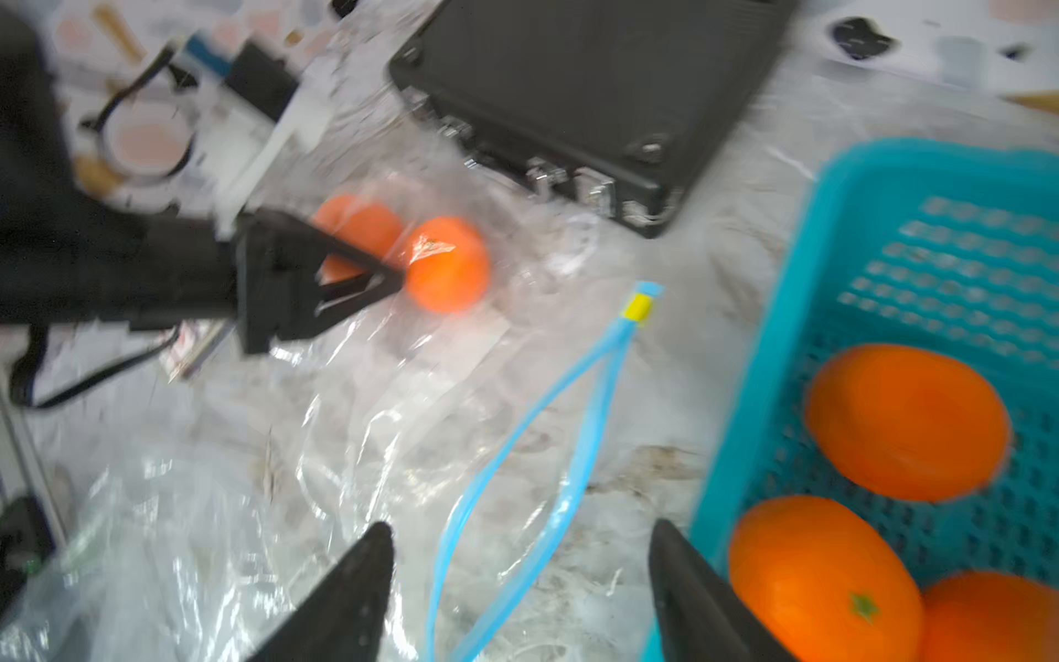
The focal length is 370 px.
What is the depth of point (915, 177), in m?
0.165
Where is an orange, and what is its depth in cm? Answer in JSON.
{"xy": [906, 417], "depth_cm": 17.1}
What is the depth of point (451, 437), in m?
0.288
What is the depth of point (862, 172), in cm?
16.7
